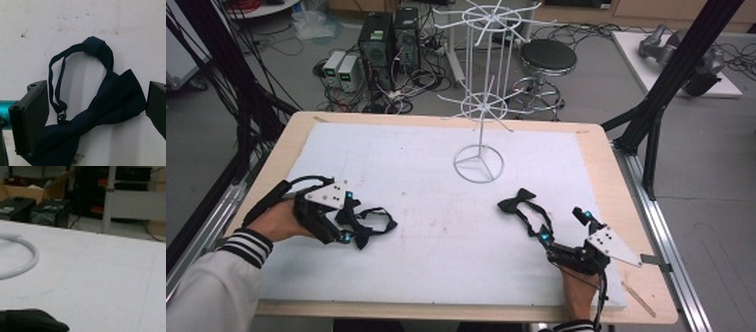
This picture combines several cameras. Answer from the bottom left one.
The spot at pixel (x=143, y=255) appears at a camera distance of 395 millimeters.
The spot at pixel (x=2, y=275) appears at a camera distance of 305 millimeters.
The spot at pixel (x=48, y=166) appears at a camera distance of 3178 millimeters.
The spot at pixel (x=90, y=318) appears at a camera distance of 259 millimeters.
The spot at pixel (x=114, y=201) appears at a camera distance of 1918 millimeters.
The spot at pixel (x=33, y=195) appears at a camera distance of 2603 millimeters.
